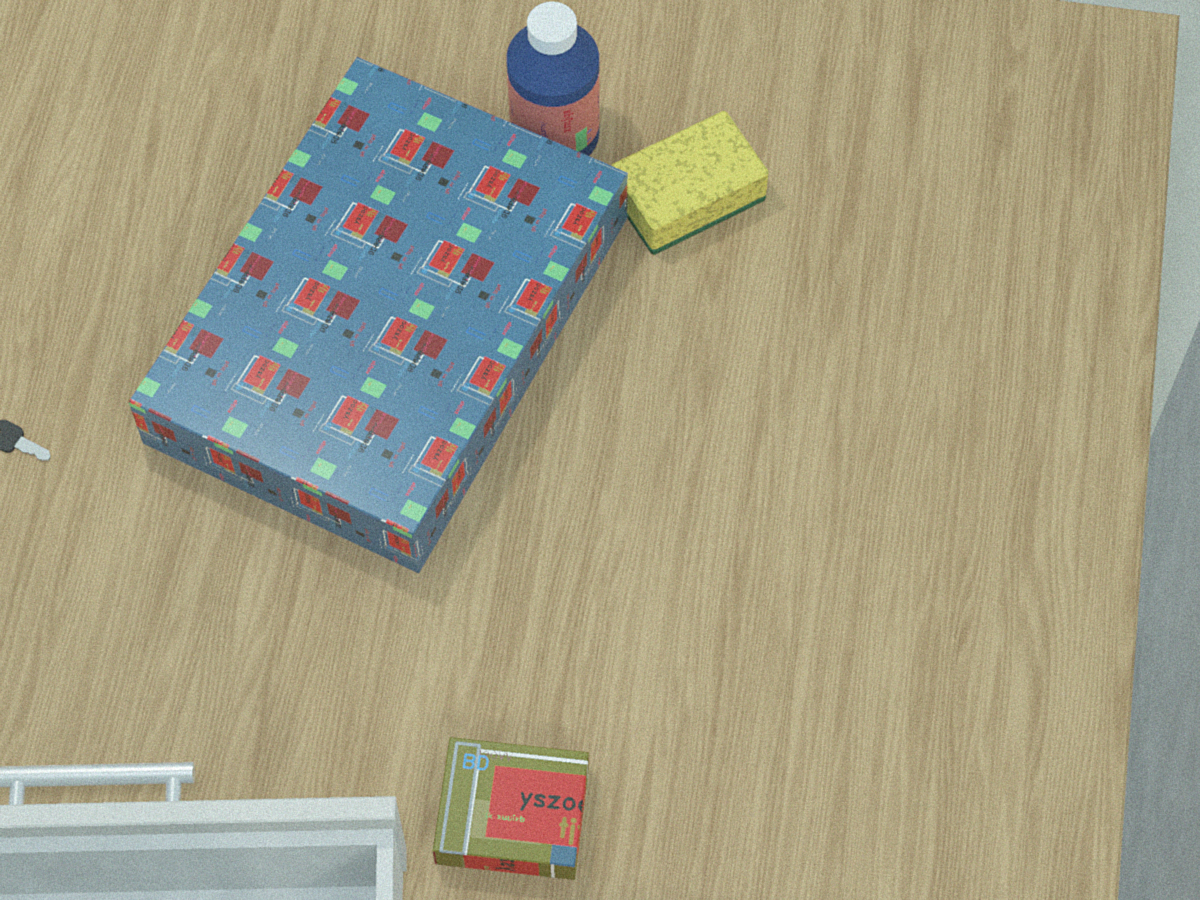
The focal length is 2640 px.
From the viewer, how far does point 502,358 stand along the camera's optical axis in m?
1.589

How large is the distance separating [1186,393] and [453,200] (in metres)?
0.772

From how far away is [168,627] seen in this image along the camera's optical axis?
1572mm

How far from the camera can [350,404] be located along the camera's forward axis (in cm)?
157.5

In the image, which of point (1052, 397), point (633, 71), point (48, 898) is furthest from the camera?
point (633, 71)

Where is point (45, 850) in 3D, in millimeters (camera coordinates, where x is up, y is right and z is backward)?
(-201, -278, -1325)

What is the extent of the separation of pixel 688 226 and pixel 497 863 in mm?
434

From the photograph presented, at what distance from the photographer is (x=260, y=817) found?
1316 millimetres

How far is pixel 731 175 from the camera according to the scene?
1.673 metres

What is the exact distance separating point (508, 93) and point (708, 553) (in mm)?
326

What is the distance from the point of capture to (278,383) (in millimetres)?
1581

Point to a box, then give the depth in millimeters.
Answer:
(511, 808), 1495 millimeters

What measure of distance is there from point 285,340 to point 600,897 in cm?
38.4

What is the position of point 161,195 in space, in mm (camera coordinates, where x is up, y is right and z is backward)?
(164, -283, -1707)

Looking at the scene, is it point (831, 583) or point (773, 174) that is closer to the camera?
point (831, 583)

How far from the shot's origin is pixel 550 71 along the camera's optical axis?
1.631 meters

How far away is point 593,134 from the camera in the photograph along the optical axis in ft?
5.591
